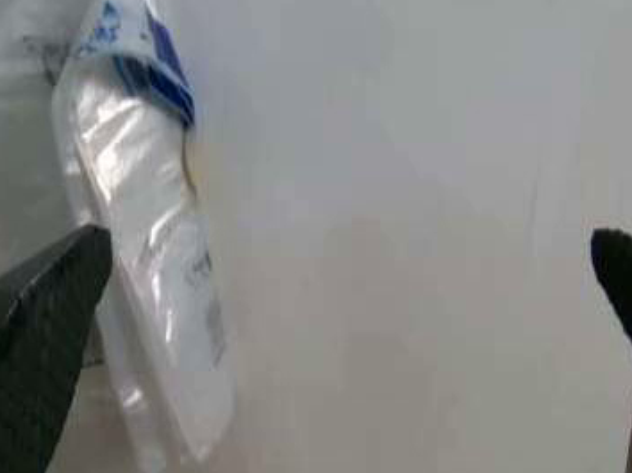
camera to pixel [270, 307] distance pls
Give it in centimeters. The depth is 59.3 cm.
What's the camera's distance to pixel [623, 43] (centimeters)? Maybe 53.4 cm.
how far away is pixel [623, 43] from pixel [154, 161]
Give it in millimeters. approx 429 mm
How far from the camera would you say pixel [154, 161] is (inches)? Close to 19.9 in.
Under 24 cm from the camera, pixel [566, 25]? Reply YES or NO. NO.
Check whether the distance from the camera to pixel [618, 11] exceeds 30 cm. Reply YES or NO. YES.
